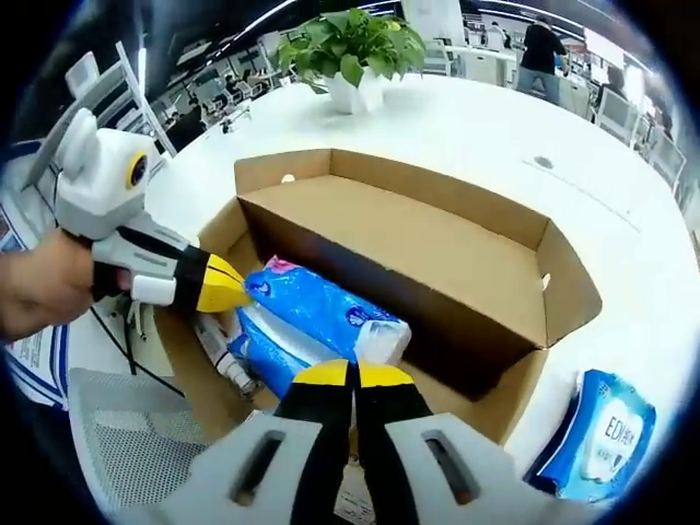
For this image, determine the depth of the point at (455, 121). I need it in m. The depth is 0.399 m.
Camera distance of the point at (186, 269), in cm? It's about 12.8 cm away.
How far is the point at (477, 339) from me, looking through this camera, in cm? About 11.5 cm from the camera.
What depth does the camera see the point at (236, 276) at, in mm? Depth: 167 mm.
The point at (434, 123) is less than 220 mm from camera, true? no
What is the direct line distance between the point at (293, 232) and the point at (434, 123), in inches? Roughly 16.4 in.
